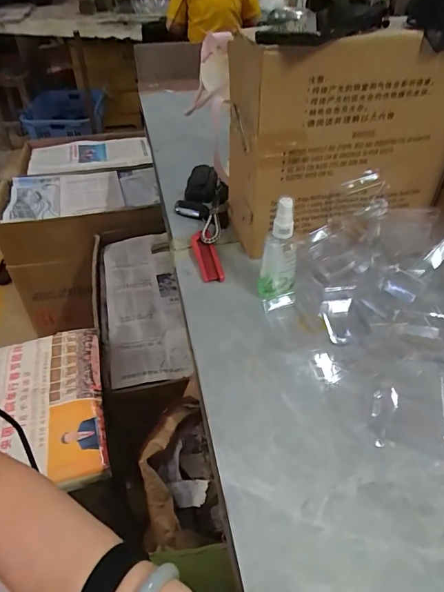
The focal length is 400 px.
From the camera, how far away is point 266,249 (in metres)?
0.506

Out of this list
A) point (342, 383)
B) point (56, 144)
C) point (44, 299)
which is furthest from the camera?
point (56, 144)

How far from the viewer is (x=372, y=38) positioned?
431 millimetres

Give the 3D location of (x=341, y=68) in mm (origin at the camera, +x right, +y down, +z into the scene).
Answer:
(131, -249, 442)

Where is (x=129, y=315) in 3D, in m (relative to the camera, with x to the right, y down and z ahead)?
(-0.233, 0.049, 1.006)

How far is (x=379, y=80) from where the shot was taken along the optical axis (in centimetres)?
46.2

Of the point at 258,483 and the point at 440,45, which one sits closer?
the point at 258,483

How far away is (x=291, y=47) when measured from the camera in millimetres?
415

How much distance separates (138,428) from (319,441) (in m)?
0.598

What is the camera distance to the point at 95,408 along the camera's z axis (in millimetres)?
720

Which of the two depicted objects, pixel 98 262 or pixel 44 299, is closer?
pixel 98 262

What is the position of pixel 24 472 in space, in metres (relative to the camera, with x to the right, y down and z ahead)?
(-0.159, 0.143, 0.321)

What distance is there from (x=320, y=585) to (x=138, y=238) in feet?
3.658

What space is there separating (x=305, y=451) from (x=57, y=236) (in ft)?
3.706

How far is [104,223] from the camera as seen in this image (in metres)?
1.272

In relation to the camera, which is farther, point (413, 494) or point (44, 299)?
point (44, 299)

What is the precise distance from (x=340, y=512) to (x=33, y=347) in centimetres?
70.3

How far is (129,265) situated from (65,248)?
0.268 meters

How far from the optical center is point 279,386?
424 mm

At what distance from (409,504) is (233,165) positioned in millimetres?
474

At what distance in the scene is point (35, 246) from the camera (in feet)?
4.197

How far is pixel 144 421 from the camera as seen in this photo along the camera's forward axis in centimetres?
87.3

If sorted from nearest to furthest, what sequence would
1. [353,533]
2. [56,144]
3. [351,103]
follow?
[353,533], [351,103], [56,144]
